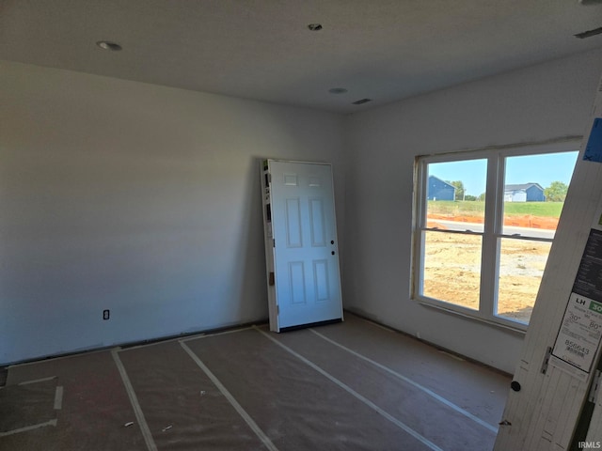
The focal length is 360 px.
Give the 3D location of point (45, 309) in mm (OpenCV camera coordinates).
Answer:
(-2388, 787, 3391)

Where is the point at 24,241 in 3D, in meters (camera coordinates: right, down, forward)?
(-2.50, 0.15, 3.28)

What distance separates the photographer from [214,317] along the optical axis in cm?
424

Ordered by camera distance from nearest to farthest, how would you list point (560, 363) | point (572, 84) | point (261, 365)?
1. point (560, 363)
2. point (572, 84)
3. point (261, 365)

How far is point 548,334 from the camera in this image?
185 centimetres

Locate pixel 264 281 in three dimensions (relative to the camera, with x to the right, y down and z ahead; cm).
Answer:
(-45, 70, 453)

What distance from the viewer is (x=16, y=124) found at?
3.22 meters

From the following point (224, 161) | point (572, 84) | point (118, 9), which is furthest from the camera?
point (224, 161)

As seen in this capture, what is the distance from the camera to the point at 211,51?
285cm

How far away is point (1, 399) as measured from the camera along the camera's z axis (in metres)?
2.73

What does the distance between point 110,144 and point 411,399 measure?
142 inches

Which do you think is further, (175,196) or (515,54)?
(175,196)

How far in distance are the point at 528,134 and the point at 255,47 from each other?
237 cm

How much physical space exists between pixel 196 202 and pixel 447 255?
2.82 metres

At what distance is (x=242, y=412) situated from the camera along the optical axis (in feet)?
8.66

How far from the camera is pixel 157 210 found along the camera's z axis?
3875 millimetres

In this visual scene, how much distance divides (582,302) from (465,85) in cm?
253

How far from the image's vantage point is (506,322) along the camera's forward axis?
327cm

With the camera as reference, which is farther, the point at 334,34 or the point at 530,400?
the point at 334,34

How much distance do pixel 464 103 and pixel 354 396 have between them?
289cm

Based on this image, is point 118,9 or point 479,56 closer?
point 118,9

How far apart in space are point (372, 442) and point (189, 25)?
9.76 feet

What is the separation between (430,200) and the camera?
405cm
